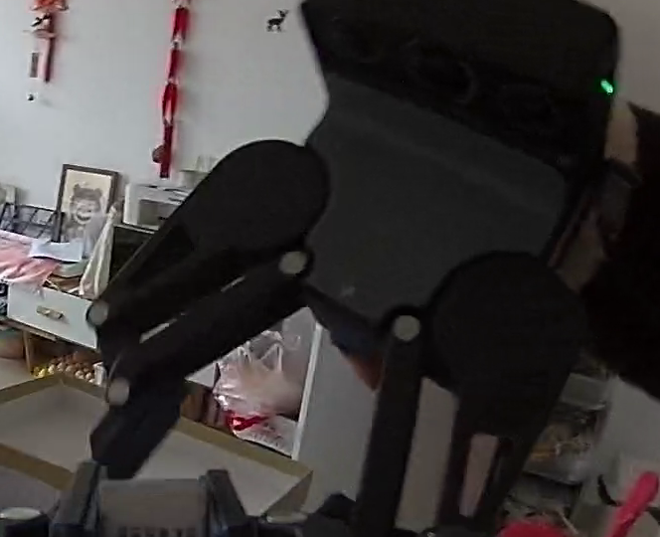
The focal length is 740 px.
How far are the surface at [144, 86] and the surface at [567, 177] from each other in meters? 2.72 metres
How far are the surface at [16, 3] and the surface at [69, 186] from each other in meters? 0.90 metres
How far are the surface at [192, 455] and the surface at [394, 212] from each other in meters? 0.49 metres
Between the surface at [192, 455] and the surface at [567, 177], which is further from where the shot was taken? the surface at [192, 455]
Depth reading at the surface at [144, 86] in meters? 2.70 metres
